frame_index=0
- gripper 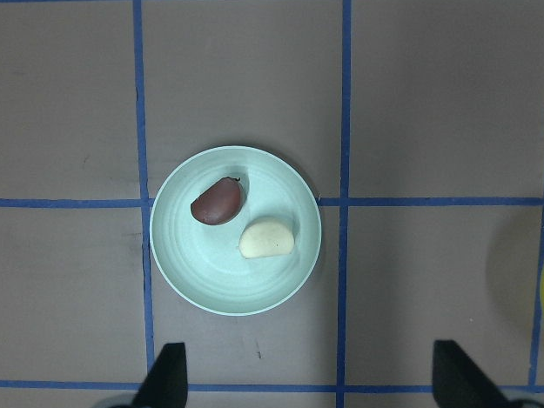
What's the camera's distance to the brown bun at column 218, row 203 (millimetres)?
Approximately 448 millimetres.
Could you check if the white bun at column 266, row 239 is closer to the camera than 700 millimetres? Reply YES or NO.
YES.
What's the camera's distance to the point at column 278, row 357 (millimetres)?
Approximately 510 millimetres.
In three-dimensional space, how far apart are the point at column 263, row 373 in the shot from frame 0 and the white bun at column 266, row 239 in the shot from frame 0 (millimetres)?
Approximately 187 millimetres.
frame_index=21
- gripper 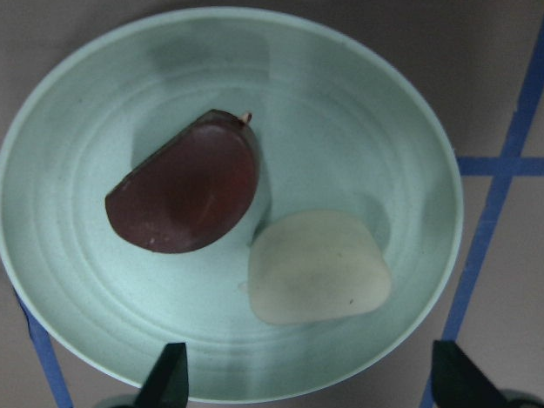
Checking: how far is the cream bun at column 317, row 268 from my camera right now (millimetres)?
Approximately 163 millimetres.
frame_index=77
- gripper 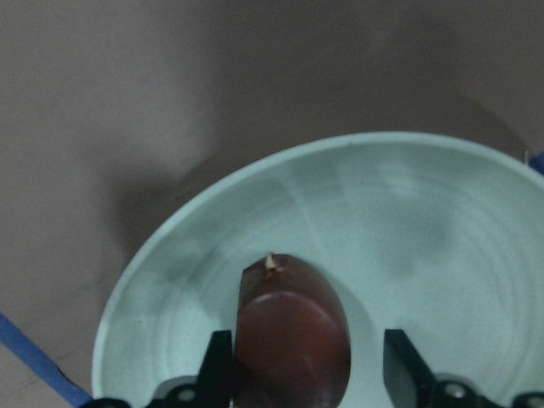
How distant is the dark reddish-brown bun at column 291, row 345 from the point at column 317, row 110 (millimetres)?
Approximately 79 millimetres.
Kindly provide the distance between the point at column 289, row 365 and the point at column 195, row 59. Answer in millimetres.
Approximately 103 millimetres.
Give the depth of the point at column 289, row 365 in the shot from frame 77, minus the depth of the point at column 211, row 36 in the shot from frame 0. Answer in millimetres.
-344 millimetres.
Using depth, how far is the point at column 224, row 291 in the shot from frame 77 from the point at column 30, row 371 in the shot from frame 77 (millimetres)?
Approximately 90 millimetres.
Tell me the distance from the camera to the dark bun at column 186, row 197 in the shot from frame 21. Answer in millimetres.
Approximately 145 millimetres.
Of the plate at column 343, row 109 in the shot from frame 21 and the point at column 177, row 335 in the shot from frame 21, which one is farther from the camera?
The point at column 177, row 335 in the shot from frame 21.
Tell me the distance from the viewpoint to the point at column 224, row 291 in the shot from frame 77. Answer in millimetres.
Approximately 160 millimetres.
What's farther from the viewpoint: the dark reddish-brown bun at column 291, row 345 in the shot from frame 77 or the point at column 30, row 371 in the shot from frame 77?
The point at column 30, row 371 in the shot from frame 77.
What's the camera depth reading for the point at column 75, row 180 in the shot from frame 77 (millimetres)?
Approximately 142 millimetres.
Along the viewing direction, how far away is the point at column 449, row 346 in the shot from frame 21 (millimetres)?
Approximately 137 millimetres.
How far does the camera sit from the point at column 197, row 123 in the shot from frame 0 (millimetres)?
Approximately 482 millimetres.
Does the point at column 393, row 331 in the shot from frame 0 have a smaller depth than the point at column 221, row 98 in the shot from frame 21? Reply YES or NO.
NO.
